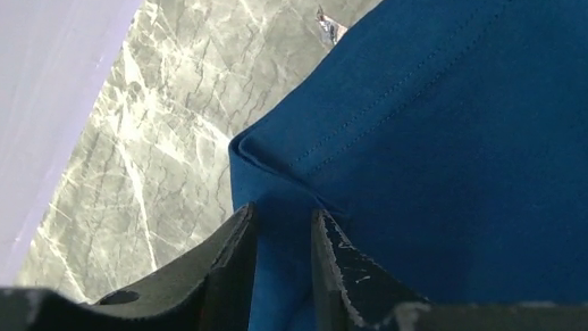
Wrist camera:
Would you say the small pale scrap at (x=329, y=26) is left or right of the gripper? Hmm, right.
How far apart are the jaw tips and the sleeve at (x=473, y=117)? 6.8 cm in a straight line.
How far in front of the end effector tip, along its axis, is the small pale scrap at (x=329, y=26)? Around 5.6 cm forward.
